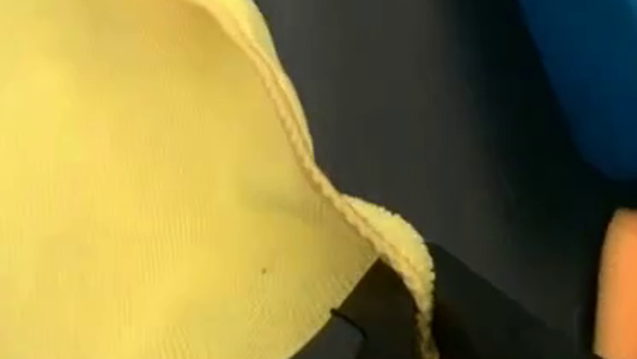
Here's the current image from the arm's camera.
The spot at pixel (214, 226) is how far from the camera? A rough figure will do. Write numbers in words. Sixteen centimetres
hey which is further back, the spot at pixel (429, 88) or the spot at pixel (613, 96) The spot at pixel (429, 88)
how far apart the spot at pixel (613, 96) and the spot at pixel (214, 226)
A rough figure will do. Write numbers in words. Fifteen centimetres
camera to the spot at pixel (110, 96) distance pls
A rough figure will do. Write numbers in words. Nineteen centimetres
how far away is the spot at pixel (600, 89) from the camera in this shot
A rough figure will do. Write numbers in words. Twenty centimetres
